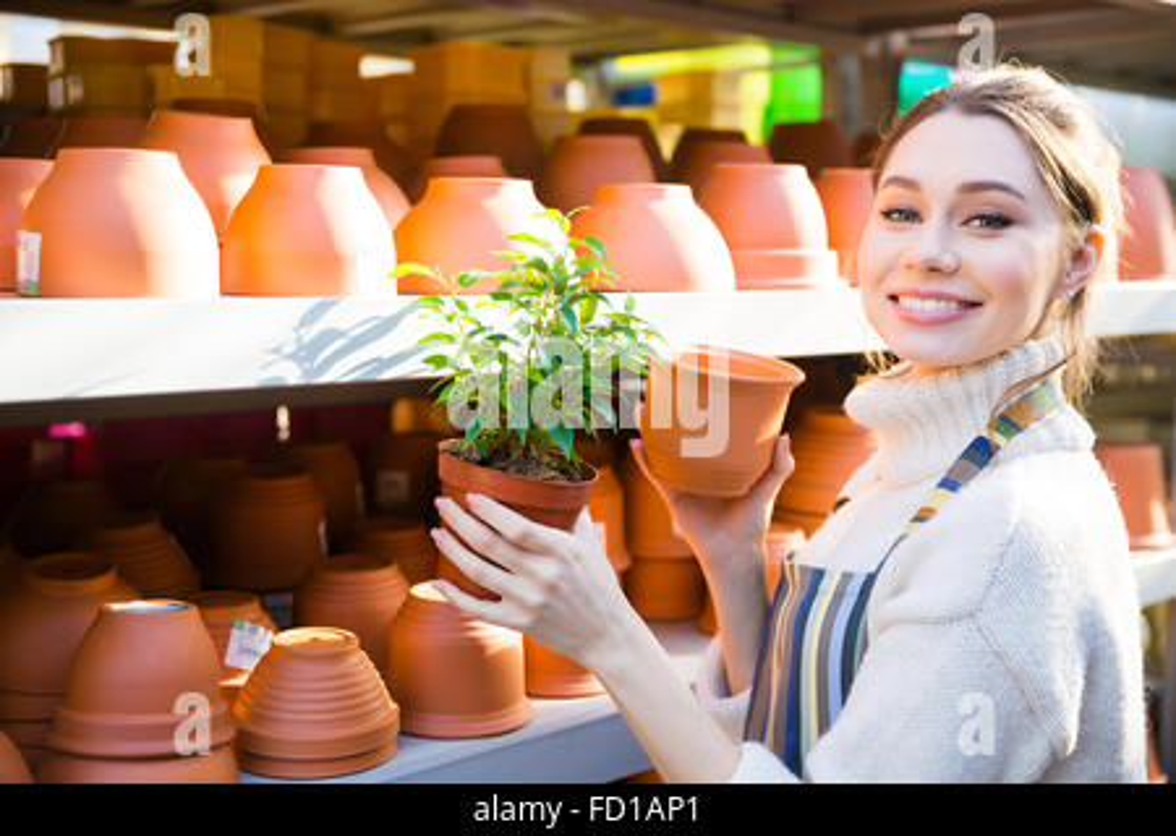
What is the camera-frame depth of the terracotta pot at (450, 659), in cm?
145.2
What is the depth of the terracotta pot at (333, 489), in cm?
198.9
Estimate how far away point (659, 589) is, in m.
1.957
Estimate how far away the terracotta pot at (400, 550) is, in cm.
174.2
